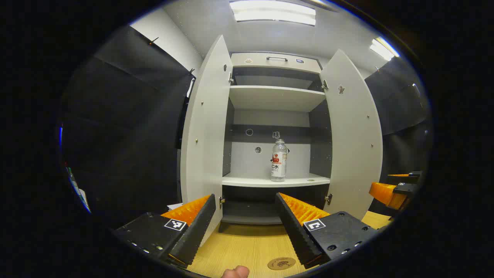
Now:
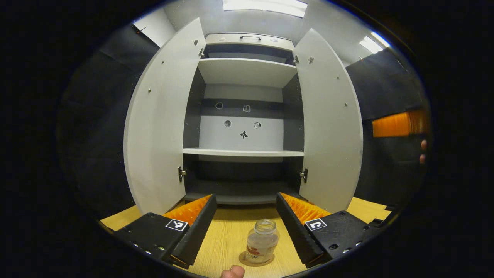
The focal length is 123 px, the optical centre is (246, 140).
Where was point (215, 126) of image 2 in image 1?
[246, 152]
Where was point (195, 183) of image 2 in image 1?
[229, 205]
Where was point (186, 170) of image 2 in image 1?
[224, 198]
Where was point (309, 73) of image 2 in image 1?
[339, 102]
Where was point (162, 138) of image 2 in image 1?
[208, 177]
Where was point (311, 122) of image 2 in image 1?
[338, 154]
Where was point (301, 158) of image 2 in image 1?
[328, 185]
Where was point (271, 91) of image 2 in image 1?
[298, 116]
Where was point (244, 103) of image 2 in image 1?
[273, 129]
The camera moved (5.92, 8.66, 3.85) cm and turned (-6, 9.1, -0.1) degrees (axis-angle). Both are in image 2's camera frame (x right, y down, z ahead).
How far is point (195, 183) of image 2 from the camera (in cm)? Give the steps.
In image 1: (229, 205)
Lens distortion: too large to triangulate
Depth ≈ 50.7 cm
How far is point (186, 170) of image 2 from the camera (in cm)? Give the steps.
In image 1: (224, 198)
Lens distortion: too large to triangulate
Depth ≈ 40.9 cm
